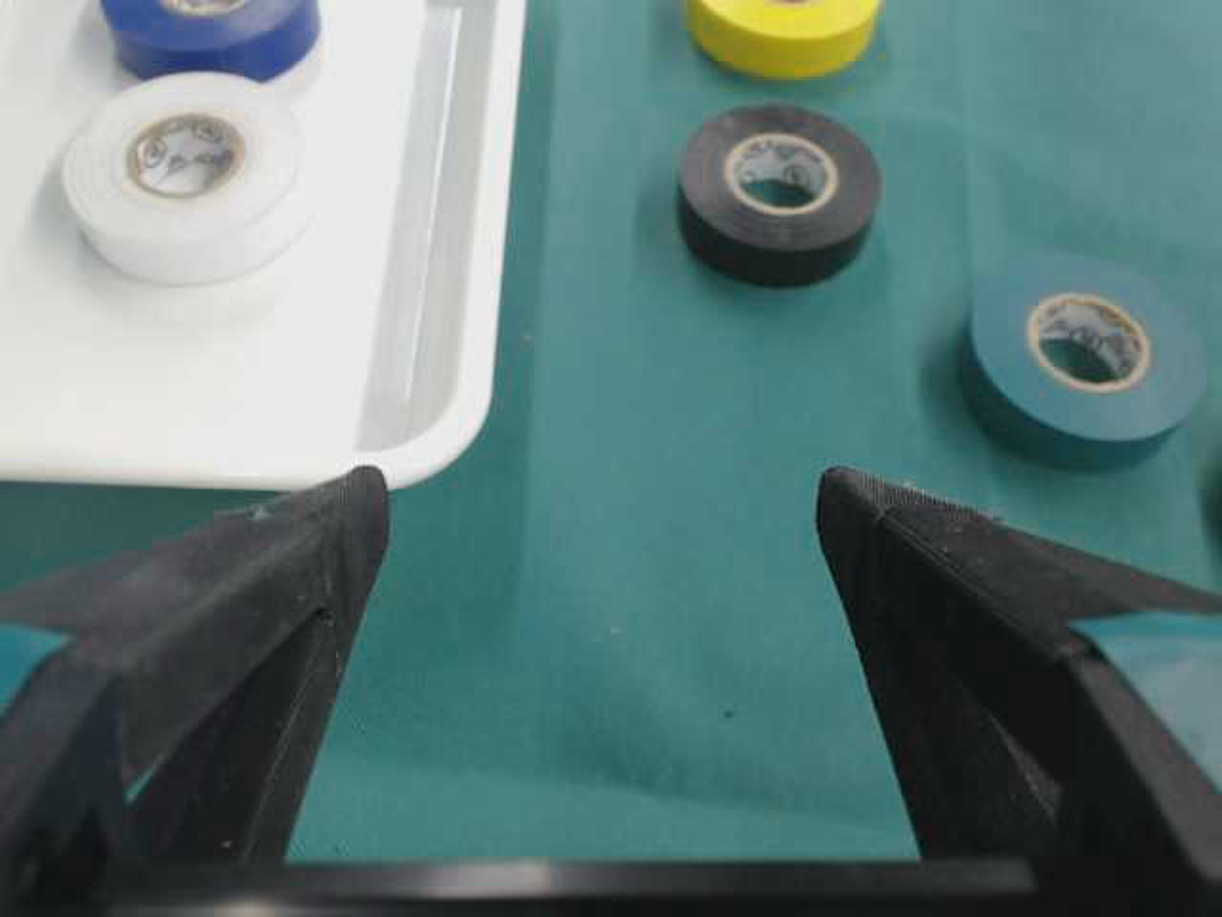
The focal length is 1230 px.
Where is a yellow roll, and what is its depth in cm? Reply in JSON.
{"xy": [774, 39], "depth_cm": 44.3}
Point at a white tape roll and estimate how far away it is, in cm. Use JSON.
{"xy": [184, 176], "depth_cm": 40.7}
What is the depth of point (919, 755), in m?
0.14
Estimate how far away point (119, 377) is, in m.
0.38
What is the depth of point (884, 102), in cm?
45.3
